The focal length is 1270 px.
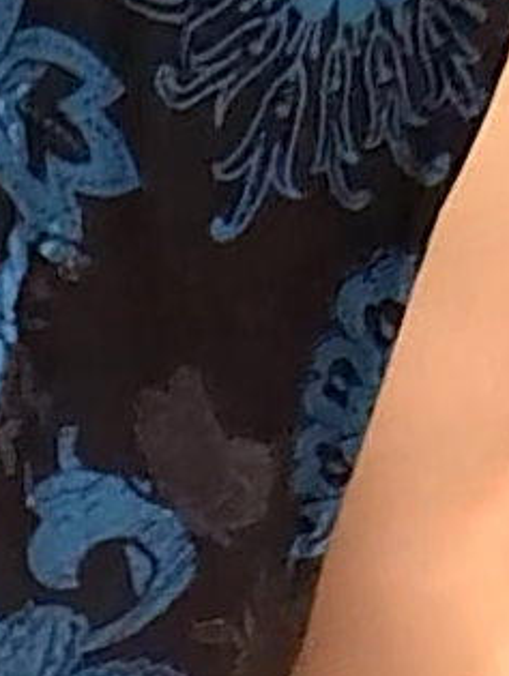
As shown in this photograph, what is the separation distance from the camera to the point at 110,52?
0.636 feet

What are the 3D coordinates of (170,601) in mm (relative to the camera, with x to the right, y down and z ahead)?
(-16, 49, 232)

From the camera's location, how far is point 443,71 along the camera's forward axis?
0.219m

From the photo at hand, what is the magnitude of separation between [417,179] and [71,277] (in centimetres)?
6.4

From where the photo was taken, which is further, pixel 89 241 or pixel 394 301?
pixel 394 301

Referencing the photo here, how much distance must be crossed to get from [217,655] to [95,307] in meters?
0.079

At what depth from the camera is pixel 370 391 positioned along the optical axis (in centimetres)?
24.1

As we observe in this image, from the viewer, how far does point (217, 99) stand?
20.8 cm

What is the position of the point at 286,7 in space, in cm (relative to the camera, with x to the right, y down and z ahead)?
(0.5, -5.1, 20.6)

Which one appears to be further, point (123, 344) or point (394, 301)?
point (394, 301)

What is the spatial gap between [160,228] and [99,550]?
0.058 metres

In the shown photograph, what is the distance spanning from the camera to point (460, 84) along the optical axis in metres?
0.220

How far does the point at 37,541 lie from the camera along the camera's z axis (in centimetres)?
21.3

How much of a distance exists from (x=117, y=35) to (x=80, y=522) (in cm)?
7.9

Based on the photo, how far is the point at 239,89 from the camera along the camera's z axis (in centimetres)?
20.9

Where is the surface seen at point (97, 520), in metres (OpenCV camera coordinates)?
(-0.027, 0.031, 0.218)

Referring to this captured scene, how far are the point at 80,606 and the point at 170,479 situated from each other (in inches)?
1.11

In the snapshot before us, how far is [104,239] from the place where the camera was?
20.4 cm

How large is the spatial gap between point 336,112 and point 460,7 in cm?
2.6

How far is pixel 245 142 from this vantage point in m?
0.211

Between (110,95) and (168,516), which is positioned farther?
(168,516)
